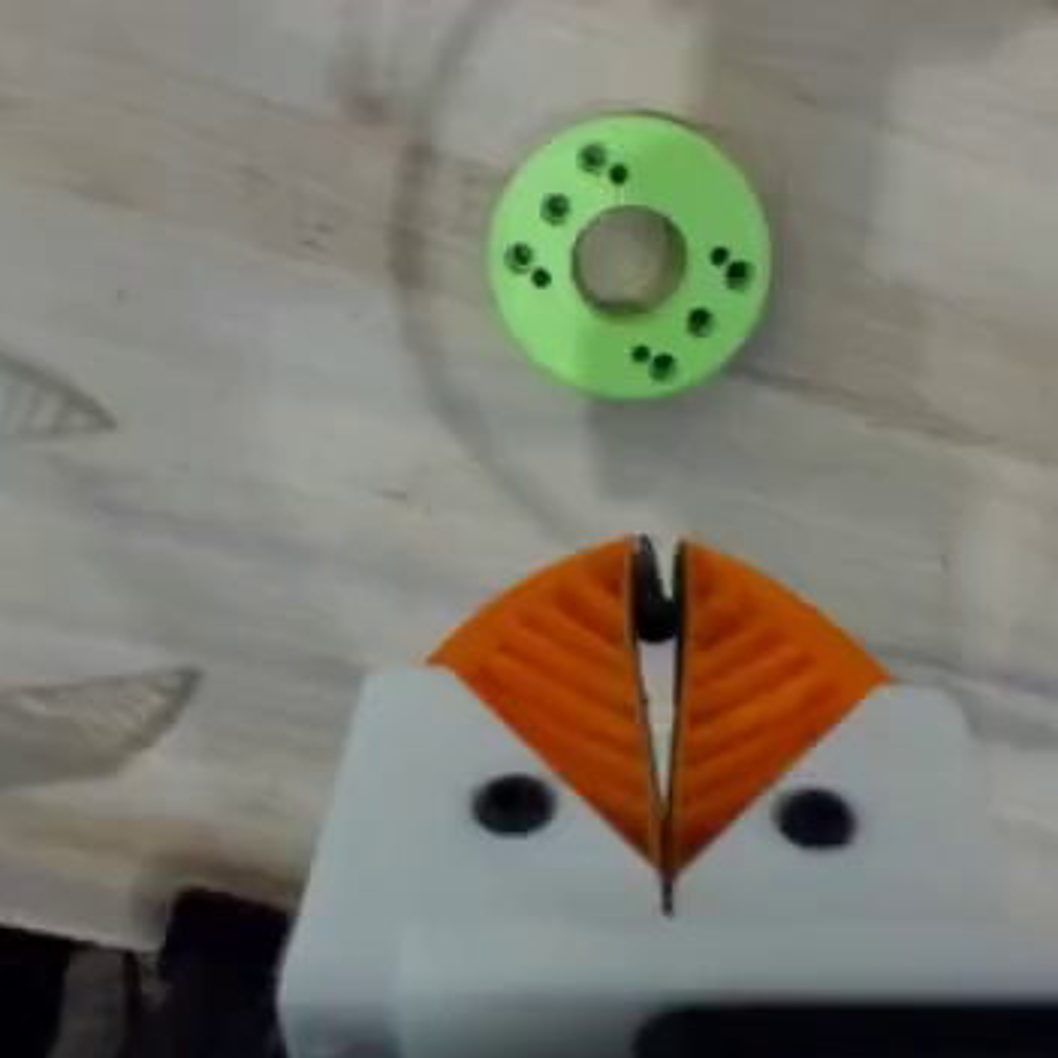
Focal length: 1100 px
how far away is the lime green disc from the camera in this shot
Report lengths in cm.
It's roughly 36.1 cm from the lens.
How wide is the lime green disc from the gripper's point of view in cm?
Something like 8.7 cm.
